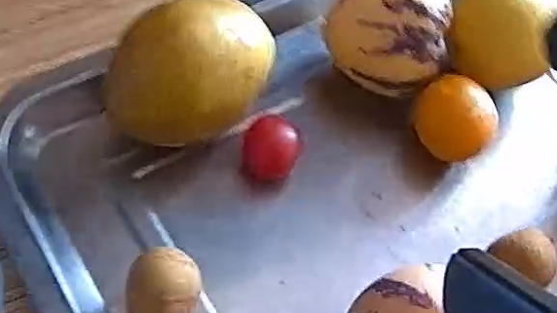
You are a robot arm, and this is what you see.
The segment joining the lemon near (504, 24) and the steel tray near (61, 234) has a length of 20.2 cm.
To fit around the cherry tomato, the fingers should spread 2.4 cm.
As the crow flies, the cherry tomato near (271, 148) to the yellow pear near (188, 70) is 4.9 cm.
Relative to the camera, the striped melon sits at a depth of 28.4 cm.
